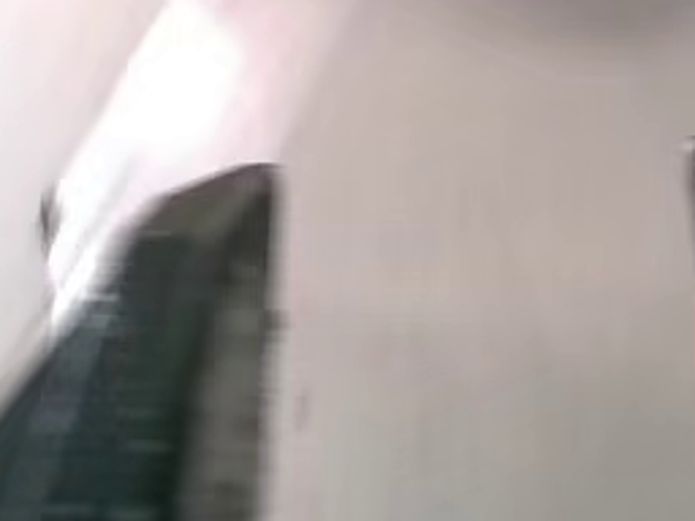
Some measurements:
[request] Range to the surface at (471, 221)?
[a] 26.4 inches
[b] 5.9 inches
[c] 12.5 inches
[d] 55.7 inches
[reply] b
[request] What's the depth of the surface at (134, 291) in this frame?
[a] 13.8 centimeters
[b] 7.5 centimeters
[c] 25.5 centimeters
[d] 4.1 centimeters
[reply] b
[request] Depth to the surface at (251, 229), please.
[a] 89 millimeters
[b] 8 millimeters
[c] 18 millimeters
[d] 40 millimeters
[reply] a
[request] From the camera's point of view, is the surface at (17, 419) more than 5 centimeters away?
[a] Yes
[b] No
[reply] a
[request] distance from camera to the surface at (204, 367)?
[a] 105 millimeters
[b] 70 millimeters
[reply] b
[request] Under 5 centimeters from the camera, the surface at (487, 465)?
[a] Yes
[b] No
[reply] b
